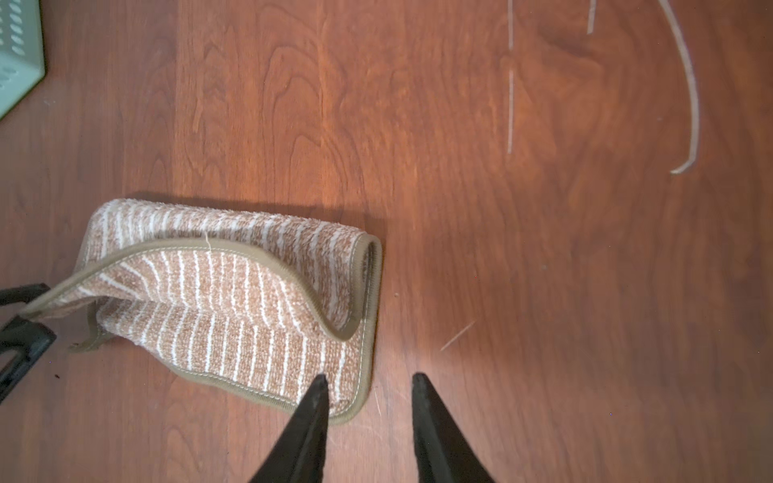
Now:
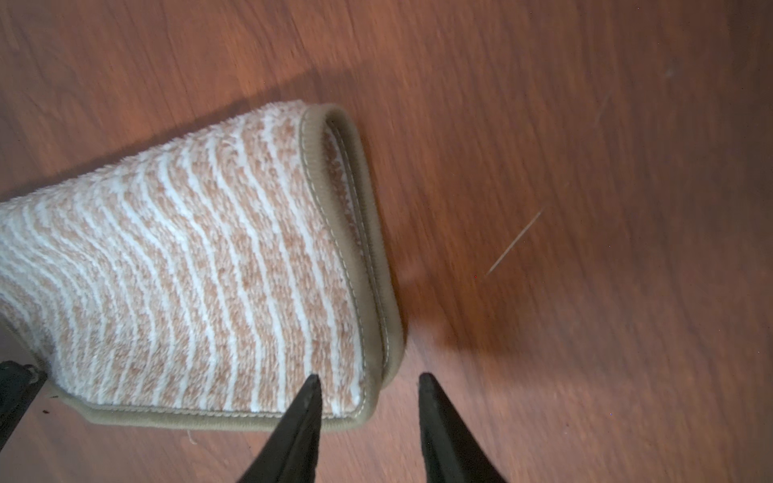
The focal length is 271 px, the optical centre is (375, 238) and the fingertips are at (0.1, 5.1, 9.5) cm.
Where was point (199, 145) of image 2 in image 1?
[293, 225]
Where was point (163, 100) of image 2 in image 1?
[272, 187]
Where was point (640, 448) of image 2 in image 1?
out of view
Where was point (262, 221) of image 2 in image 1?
[309, 278]
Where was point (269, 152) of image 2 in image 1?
[329, 247]
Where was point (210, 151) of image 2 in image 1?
[298, 231]
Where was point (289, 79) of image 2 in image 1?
[351, 203]
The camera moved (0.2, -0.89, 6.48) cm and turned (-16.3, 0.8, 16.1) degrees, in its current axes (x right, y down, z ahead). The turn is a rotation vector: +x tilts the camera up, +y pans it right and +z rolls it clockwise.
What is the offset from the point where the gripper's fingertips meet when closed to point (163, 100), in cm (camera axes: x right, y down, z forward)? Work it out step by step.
In image 1: (272, 187)
Lens distortion: small
With the camera's turn undone = (272, 187) rotated by (16.3, -0.8, -16.1) degrees = (236, 136)
Disparity in x = 236 - 163 = 73 px
Pixels from centre = 236 - 375 = -139 px
Depth = (focal length · move right - pixels from centre · move ahead) / disparity = (271 · 0.2 - (-139) · 6.48) / 73 = (54.2 - (-900.72)) / 73 = 954.92 / 73 = 13.1 cm
Right of the camera ≈ -10.2 cm
Down from the camera ≈ -6.2 cm
Offset = (right, down, depth) - fingertips = (-10.2, -6.2, 13.1) - (0.1, 5.1, 9.5) = (-10.3, -11.3, 3.6) cm
Between the fingers? no
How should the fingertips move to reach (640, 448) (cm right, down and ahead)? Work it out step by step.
In image 1: out of view, so can't triangulate
Depth ≈ 9.6 cm
Right of the camera ≈ 9.4 cm
Down from the camera ≈ 7.0 cm
Offset = (right, down, depth) - fingertips = (9.4, 7.0, 9.6) - (0.1, 5.1, 9.5) = (9.3, 1.9, 0.1) cm
Between the fingers? no
